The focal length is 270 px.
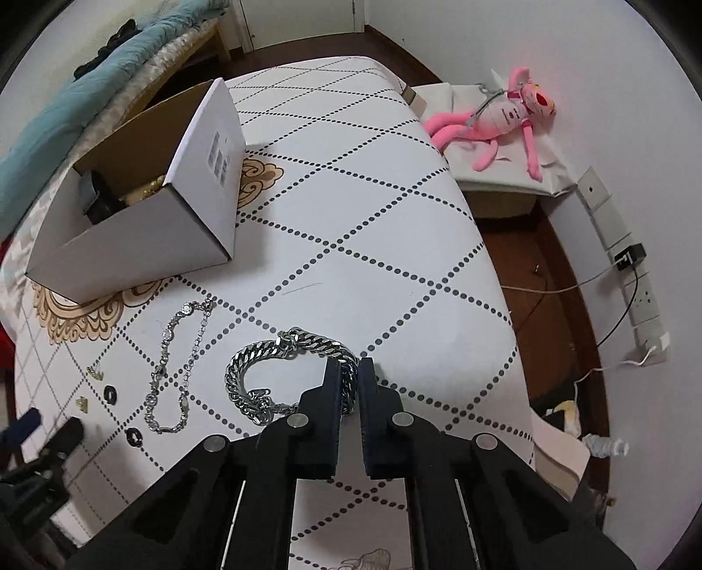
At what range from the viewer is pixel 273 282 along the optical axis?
14.7 cm

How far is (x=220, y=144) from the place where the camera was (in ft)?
0.446

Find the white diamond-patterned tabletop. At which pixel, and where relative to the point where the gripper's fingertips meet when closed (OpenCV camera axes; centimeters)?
(351, 219), offset (0.0, -8.4, 2.8)

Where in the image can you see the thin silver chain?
(176, 372)

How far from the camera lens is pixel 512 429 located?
11.1 centimetres

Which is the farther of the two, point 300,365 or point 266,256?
point 266,256

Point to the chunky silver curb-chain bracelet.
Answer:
(281, 351)

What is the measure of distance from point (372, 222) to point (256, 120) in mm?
167

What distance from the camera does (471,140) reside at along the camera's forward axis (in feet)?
1.741

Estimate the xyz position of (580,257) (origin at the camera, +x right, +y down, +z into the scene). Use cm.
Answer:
(56.7, -10.1, 47.6)

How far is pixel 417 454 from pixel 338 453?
6.5 centimetres

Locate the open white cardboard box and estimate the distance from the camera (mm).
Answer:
(144, 228), 103 mm

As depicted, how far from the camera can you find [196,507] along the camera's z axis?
41 millimetres

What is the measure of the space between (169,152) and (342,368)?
0.223 meters

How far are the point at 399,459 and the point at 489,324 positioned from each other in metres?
0.093

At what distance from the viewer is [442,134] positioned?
498mm

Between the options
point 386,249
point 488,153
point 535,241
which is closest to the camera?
point 386,249

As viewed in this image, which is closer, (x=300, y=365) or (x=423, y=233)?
(x=300, y=365)

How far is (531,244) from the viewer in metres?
0.629

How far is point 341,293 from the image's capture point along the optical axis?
14.2cm

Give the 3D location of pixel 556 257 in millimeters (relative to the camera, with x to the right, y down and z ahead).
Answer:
(556, -109, 563)
